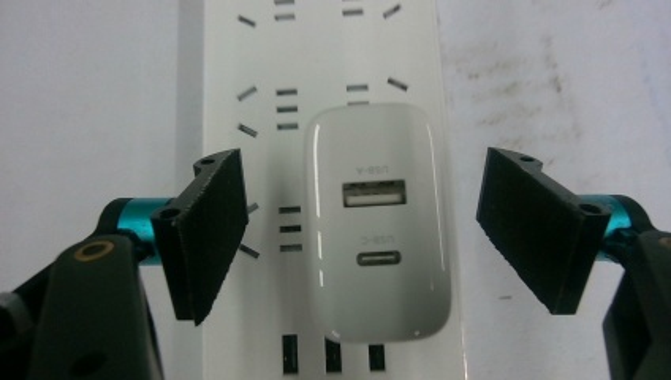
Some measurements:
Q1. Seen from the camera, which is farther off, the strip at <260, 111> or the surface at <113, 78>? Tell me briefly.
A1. The surface at <113, 78> is further away.

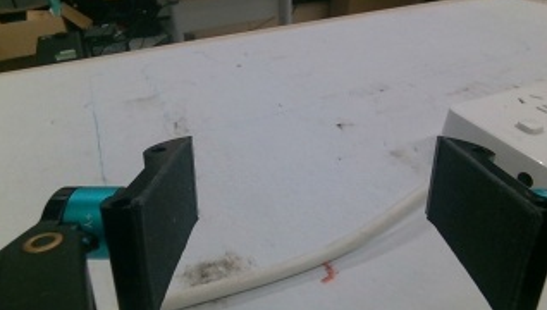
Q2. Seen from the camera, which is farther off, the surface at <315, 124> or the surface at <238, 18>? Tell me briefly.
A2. The surface at <238, 18> is further away.

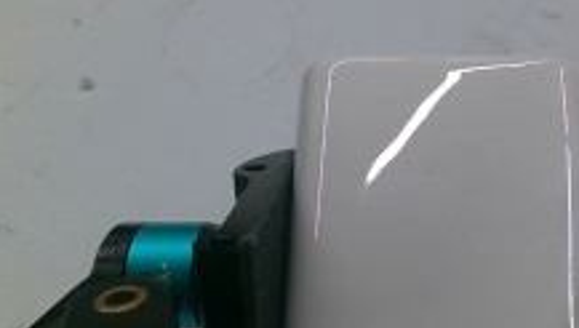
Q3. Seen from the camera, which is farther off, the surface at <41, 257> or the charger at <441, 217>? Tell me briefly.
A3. The surface at <41, 257> is further away.

